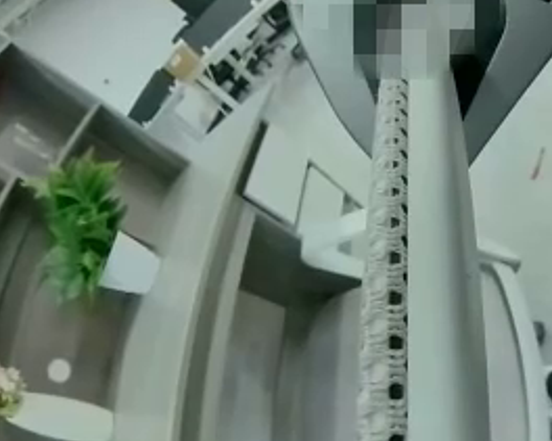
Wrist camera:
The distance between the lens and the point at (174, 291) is 53.7 cm.
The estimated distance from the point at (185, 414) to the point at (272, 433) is 47.2 cm.
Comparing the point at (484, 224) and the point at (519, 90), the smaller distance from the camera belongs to the point at (519, 90).
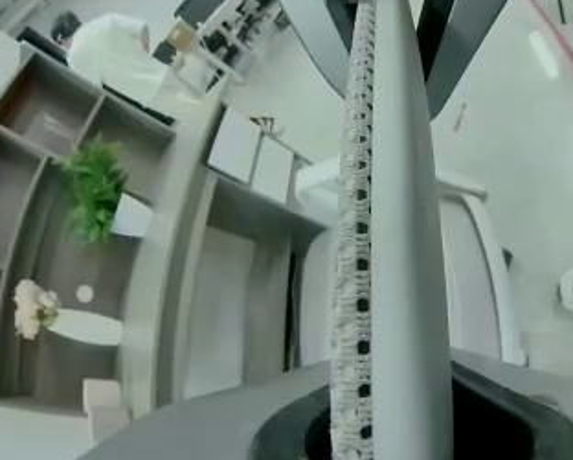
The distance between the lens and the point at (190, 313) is 63.6 cm.
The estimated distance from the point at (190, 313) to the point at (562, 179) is 107.0 cm.
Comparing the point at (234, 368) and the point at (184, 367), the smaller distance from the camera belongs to the point at (184, 367).
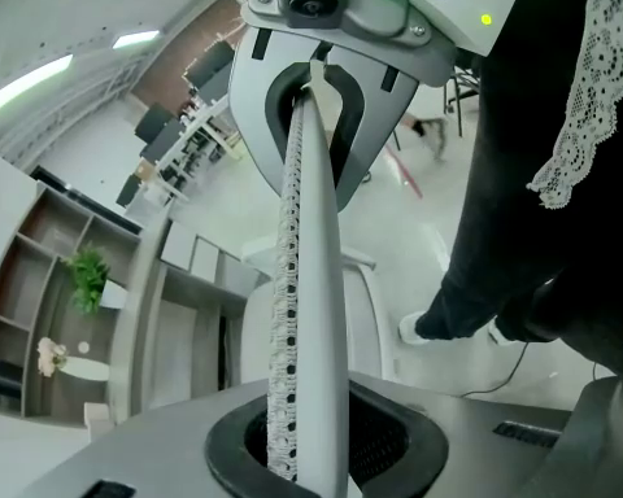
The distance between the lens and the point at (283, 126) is 10.3 cm.
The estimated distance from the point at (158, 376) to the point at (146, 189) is 328.0 cm.
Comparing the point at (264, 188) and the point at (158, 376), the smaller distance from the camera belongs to the point at (158, 376).
